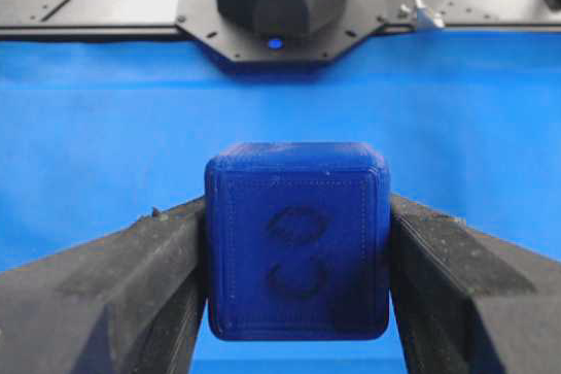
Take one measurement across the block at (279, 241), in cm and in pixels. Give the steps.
Real size ≈ 3.6 cm
Edges: (206, 242), (387, 241)
Size in the image = √((387 − 206)² + (242 − 241)²) = 181 px
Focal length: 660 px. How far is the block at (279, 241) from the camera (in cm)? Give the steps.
Depth = focal length × real size ÷ size in the image = 660 × 3.6 ÷ 181 = 13.1 cm
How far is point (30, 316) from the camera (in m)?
0.09
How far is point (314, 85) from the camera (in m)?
0.59
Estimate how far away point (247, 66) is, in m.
0.59
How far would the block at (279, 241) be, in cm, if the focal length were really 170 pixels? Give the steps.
Depth = focal length × real size ÷ size in the image = 170 × 3.6 ÷ 181 = 3.4 cm
